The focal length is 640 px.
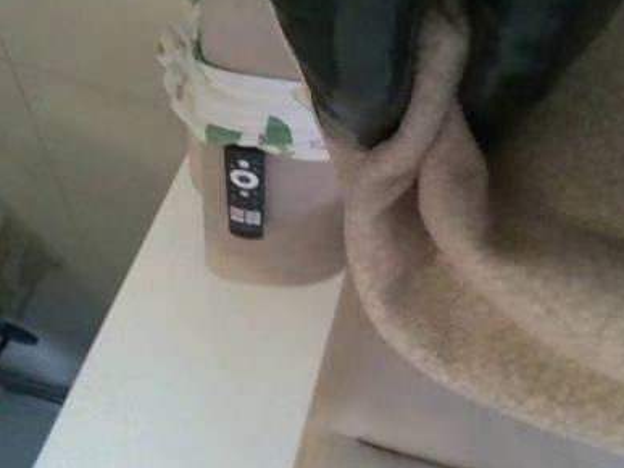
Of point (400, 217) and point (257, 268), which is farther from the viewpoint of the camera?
point (257, 268)

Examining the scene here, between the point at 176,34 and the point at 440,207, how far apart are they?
0.571 m

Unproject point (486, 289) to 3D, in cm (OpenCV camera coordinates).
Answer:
(2.1, 0.7, 7.8)

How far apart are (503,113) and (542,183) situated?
1.4cm

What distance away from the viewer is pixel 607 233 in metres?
0.078

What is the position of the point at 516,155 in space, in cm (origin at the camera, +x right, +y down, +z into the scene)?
(2.7, -1.0, 8.2)

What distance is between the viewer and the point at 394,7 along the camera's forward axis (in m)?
0.060

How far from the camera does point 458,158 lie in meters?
0.073

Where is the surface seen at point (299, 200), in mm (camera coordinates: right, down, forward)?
(-12, -37, 725)

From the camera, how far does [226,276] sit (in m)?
0.920

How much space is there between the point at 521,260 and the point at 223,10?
48.8cm

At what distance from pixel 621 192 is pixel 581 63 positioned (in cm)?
1.7

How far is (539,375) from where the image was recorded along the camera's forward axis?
7.9 centimetres

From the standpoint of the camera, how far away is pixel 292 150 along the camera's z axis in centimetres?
62.8

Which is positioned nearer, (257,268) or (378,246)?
(378,246)

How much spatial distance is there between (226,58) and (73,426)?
76.2 centimetres

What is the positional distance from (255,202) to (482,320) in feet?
2.090

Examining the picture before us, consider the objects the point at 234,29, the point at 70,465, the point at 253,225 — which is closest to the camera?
the point at 234,29

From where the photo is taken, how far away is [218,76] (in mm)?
571

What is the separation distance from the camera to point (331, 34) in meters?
0.063

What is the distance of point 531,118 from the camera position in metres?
0.081

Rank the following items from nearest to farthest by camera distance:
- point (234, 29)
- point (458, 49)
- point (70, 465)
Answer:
point (458, 49), point (234, 29), point (70, 465)

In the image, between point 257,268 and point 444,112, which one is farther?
point 257,268
